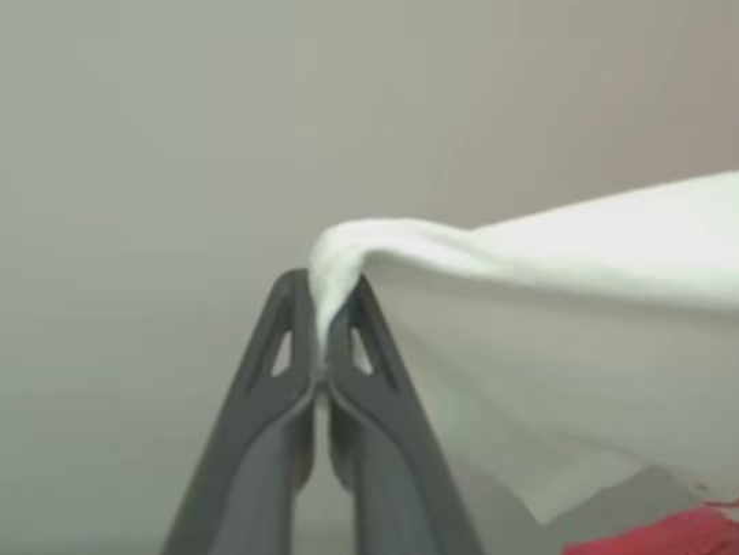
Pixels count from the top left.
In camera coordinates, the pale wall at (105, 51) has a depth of 0.268 meters.
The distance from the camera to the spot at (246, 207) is 0.321 meters.
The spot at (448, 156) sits 0.317 meters from the camera.
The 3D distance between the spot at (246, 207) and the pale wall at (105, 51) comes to 0.096 meters.
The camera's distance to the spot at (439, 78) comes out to 0.292 meters.
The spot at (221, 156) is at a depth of 0.303 meters.
